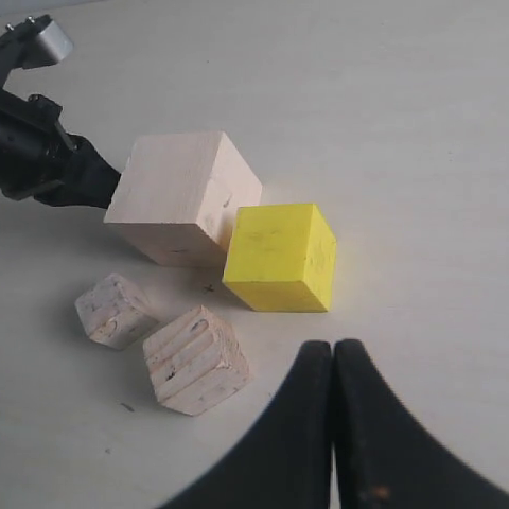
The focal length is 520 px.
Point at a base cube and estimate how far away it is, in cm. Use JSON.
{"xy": [185, 185], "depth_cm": 37.9}
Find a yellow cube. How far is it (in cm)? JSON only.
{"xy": [279, 269], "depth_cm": 34.4}
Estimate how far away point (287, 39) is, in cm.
53.7
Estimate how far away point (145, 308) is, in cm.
42.1
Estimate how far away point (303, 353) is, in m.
0.107
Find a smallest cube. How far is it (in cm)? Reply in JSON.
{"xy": [113, 312], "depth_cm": 39.4}
